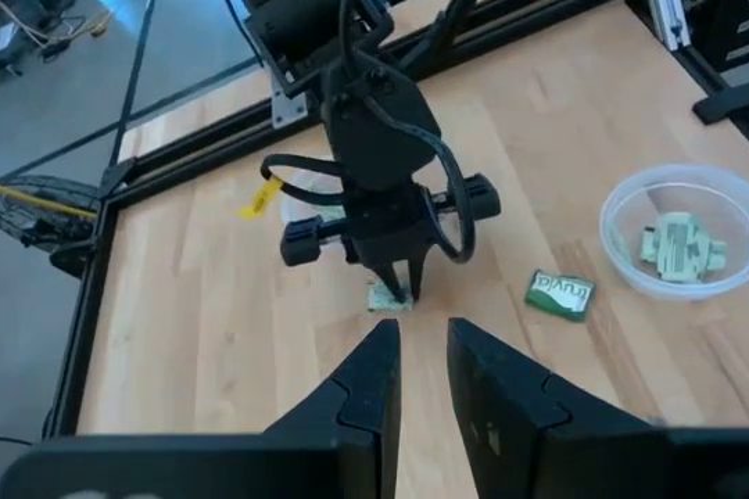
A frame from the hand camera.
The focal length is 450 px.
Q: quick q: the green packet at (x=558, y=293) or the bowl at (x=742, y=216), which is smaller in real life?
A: green packet
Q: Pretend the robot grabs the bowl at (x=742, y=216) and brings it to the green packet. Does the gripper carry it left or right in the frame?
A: left
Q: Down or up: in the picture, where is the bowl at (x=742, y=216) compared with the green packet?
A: up
